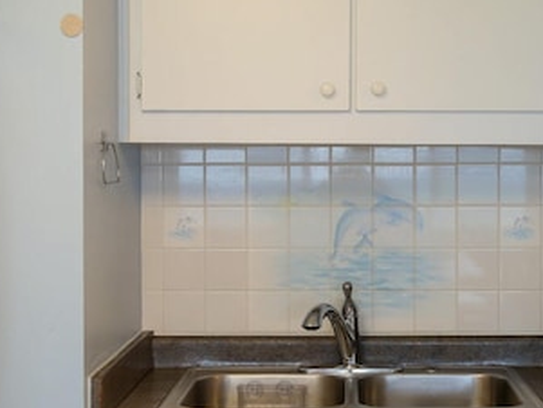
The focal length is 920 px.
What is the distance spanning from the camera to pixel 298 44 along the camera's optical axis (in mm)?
2209

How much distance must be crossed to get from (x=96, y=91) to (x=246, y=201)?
0.63 m

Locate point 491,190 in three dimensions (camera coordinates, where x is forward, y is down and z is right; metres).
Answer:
(2.52, -0.04, 0.61)

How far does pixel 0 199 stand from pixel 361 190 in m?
0.98

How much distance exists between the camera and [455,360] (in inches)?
97.6

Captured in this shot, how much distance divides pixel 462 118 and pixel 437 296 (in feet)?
1.88

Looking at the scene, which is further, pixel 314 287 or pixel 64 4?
pixel 314 287

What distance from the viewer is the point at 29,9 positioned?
1.99 meters

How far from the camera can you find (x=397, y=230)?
2533 mm

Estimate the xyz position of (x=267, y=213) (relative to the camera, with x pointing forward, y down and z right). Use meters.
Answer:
(2.56, 0.03, -0.01)

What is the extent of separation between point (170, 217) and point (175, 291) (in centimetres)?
20

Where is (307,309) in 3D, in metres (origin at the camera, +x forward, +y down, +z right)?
(2.55, 0.29, 0.10)

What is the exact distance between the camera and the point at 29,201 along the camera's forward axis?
1.98 m

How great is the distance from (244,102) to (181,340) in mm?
718

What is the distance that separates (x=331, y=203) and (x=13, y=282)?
0.92 metres

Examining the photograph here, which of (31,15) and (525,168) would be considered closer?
(31,15)

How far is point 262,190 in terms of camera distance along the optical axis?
2564 millimetres

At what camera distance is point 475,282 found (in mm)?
2522

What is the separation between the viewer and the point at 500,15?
7.14 ft

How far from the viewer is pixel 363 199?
100 inches
